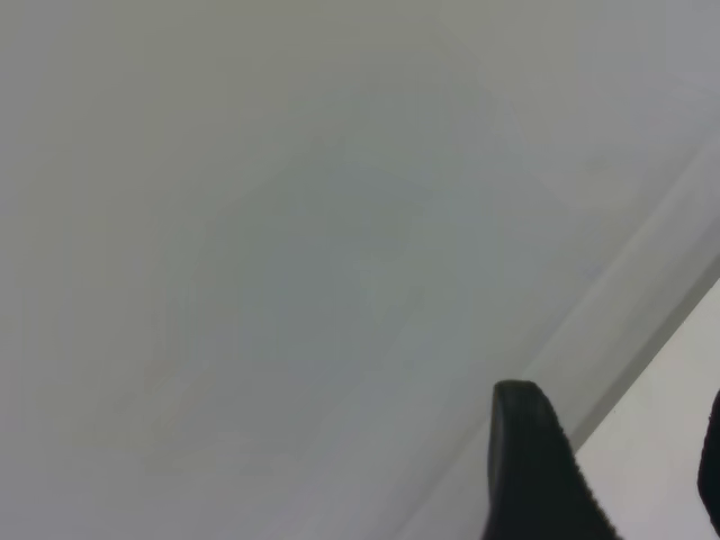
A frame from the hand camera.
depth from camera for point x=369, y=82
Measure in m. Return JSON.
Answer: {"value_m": 0.343}
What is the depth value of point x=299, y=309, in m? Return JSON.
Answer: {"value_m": 0.375}
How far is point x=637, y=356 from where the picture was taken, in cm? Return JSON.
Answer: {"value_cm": 57.5}
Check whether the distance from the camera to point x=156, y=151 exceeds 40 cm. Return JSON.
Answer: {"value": false}
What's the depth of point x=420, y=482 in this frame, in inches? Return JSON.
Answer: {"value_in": 19.2}
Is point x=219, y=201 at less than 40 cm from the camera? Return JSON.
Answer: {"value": true}
